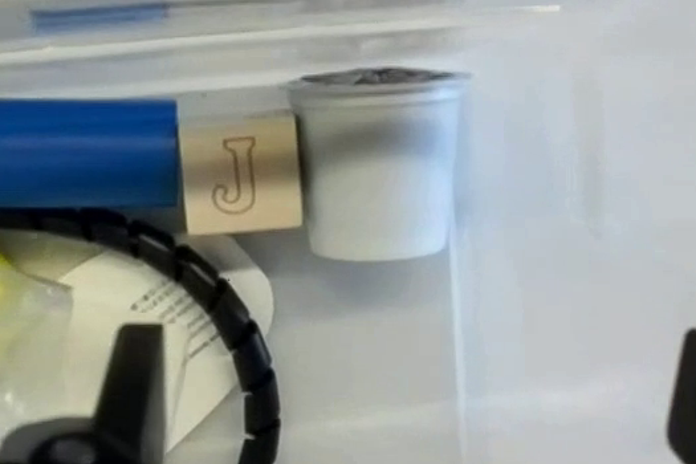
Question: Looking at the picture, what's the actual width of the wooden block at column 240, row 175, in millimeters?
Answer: 31 mm

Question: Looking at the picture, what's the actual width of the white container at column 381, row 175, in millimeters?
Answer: 44 mm

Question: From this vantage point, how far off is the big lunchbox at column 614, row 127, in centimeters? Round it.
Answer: The depth is 29 cm.

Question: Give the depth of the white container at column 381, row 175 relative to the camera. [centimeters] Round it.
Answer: I'd estimate 27 cm.

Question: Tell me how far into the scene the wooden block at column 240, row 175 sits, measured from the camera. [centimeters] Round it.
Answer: Depth: 26 cm.

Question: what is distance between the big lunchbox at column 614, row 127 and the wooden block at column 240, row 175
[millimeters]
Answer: It's about 117 mm.

